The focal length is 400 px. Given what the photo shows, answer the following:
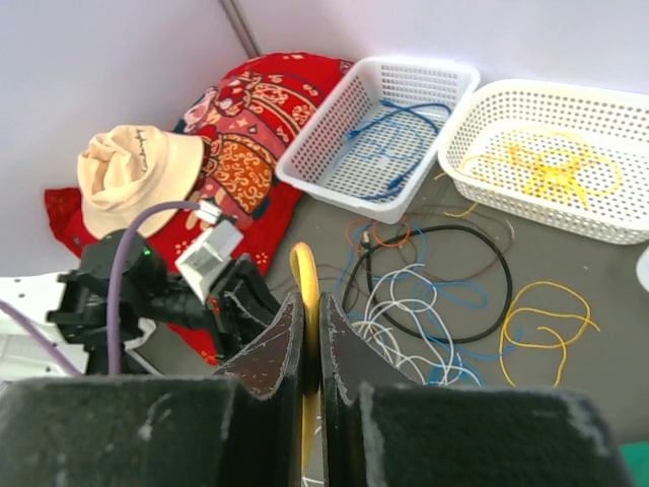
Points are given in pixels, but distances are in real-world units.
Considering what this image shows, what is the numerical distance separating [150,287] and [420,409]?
0.399m

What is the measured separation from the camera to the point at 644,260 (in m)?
0.462

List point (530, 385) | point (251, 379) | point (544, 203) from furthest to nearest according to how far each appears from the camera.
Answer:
point (544, 203)
point (530, 385)
point (251, 379)

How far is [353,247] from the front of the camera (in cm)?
72.1

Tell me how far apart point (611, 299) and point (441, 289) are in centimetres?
22.9

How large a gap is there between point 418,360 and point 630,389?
0.850ft

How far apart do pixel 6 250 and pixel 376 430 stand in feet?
3.046

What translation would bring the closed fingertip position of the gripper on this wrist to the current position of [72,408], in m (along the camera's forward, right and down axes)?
(-0.117, -0.017, -0.007)

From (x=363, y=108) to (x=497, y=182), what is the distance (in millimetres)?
333

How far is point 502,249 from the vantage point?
632mm

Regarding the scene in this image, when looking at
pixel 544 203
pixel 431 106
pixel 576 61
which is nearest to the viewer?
pixel 544 203

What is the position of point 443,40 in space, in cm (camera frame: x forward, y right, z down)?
(71.5, 21.7, -37.5)

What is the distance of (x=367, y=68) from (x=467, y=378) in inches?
24.98

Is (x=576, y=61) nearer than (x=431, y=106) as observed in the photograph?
Yes

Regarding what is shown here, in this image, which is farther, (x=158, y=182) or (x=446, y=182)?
(x=446, y=182)

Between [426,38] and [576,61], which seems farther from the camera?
[426,38]

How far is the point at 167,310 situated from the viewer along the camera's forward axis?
40.3 cm

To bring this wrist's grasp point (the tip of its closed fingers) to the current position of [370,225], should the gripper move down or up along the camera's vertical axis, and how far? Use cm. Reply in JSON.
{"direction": "up", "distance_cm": 5.9}

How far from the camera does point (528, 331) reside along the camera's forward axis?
55.7 cm

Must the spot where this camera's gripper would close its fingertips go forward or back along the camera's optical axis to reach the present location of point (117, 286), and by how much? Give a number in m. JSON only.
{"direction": "forward", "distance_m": 0.205}

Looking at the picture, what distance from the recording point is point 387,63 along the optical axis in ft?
2.652

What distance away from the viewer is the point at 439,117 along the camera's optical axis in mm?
806

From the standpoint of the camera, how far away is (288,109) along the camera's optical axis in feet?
2.495

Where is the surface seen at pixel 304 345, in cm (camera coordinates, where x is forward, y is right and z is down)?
(9.4, -0.5, 2.3)

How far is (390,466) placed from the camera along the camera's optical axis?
0.030m

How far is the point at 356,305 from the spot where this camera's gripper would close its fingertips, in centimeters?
51.9

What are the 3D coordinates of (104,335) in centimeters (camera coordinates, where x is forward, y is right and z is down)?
(41.7, -23.2, 9.4)
